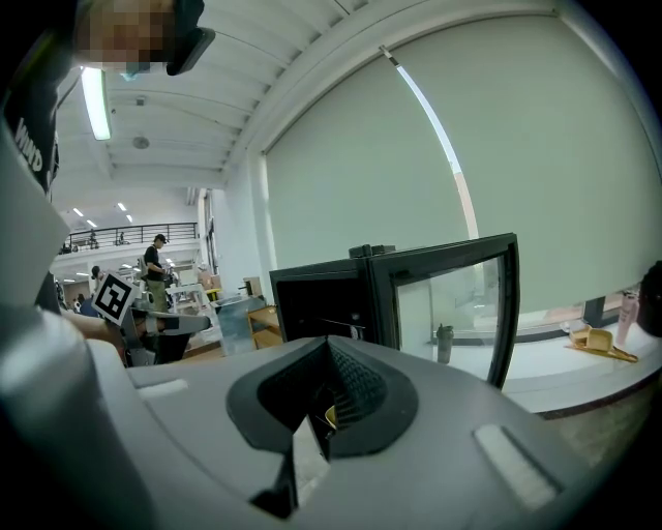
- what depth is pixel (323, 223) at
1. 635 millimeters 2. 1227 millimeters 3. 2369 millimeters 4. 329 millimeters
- 2.
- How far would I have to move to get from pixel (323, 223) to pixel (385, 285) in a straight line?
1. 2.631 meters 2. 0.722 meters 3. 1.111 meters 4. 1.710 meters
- 3.
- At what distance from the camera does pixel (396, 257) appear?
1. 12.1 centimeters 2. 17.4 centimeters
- 2.
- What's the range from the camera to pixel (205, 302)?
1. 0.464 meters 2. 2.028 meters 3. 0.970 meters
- 2.
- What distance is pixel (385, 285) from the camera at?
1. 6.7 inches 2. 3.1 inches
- 1.
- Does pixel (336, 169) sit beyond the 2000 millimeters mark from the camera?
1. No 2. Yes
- 1.
